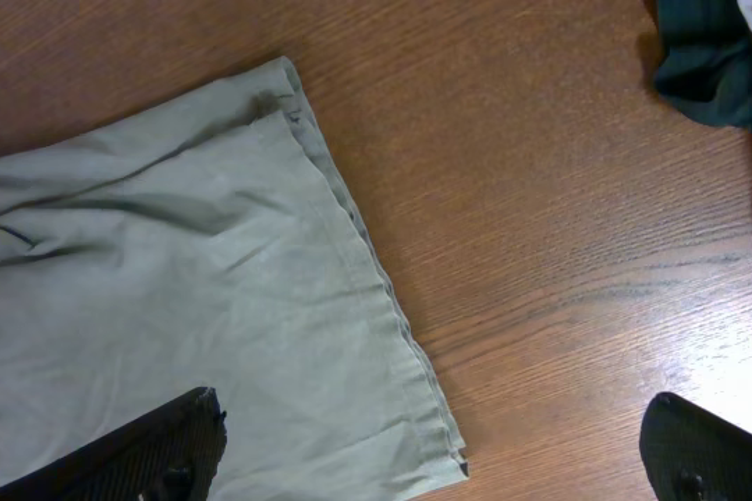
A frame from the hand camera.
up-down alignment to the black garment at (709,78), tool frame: Up: 56 mm.
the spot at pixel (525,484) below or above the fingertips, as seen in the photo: Below.
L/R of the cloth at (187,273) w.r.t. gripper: Left.
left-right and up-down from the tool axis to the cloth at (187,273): Left: 155 mm, then down: 60 mm.
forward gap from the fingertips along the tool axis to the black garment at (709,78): 168 mm.
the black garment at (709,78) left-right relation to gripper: Right.
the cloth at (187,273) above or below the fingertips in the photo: Above.
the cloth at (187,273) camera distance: 283 mm.
